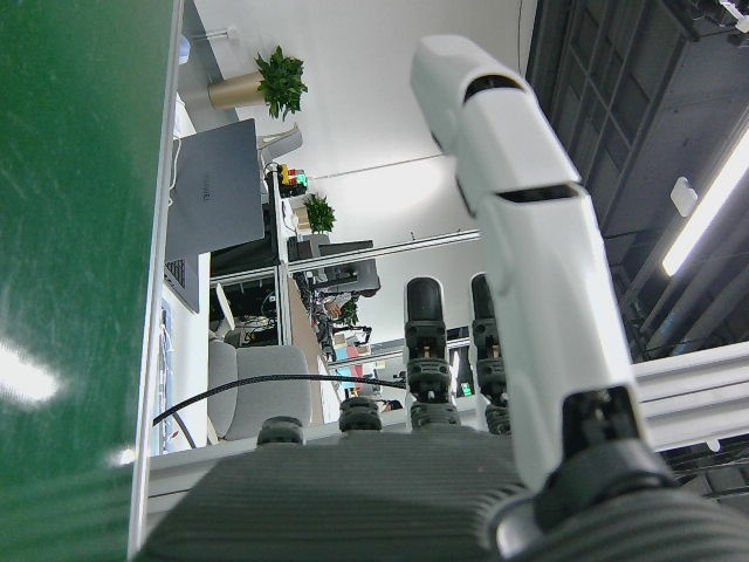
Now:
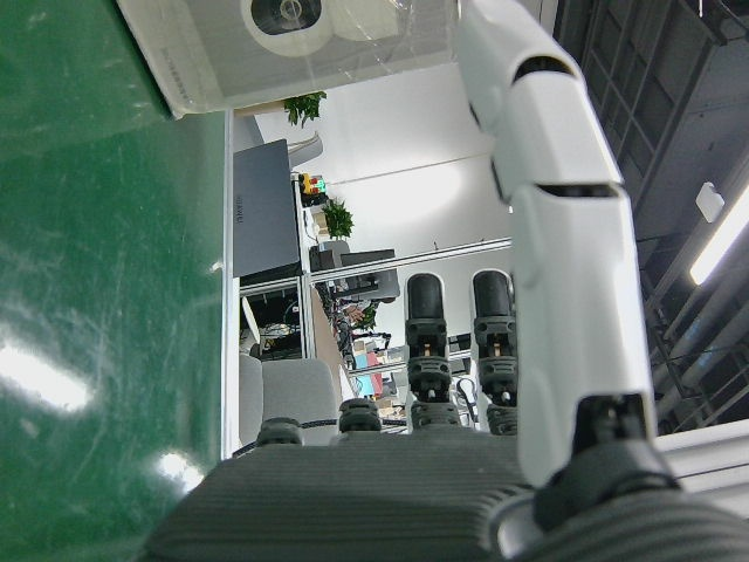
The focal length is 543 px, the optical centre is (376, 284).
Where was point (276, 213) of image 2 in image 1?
[243, 191]
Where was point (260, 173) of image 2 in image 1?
[228, 153]
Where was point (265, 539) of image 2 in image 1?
on the gripper
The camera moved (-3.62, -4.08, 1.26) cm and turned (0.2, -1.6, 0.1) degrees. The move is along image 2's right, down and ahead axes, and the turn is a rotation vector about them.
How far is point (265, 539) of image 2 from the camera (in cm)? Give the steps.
Same point in image 1: it moves with the camera, so can't triangulate
Depth ~ 15.4 cm
